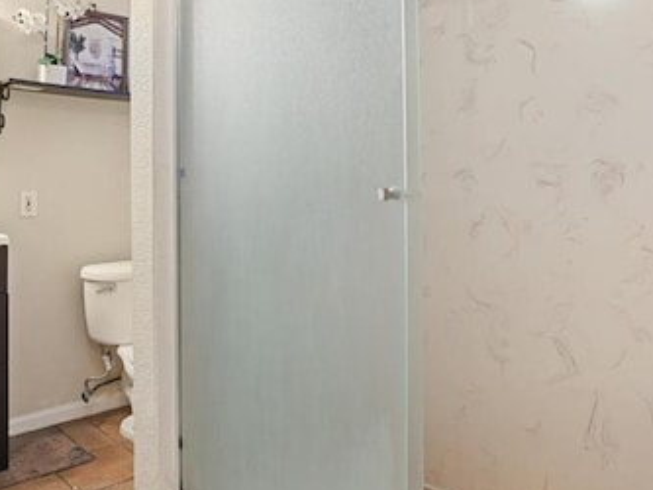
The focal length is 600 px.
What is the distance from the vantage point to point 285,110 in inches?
57.5

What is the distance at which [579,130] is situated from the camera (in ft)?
6.34

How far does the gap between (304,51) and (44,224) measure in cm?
205

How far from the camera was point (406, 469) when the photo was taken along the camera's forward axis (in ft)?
4.16

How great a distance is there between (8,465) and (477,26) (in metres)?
2.56

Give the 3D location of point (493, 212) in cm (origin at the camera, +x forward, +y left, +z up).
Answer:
(217, -59, 12)

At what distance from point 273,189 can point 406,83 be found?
47 centimetres

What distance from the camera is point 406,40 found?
1183mm

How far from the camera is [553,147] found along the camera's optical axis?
1.99m

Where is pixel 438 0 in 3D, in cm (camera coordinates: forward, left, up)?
(222, -42, 92)

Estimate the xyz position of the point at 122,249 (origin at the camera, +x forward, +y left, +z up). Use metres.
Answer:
(3.22, 1.11, -0.02)

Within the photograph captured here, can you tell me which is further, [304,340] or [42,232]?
[42,232]

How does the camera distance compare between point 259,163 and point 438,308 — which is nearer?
point 259,163

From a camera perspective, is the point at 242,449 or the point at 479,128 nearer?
the point at 242,449

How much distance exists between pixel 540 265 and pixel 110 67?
2.26 meters

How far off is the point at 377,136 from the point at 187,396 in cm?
104

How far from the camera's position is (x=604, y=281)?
6.35 feet

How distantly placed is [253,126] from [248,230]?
0.27 metres

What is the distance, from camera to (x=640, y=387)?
1.90m

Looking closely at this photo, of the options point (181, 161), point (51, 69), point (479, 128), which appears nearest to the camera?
point (181, 161)

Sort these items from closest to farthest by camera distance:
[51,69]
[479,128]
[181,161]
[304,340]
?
[304,340] → [181,161] → [479,128] → [51,69]

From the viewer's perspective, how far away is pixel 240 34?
5.13 feet

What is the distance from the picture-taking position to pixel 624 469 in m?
1.94
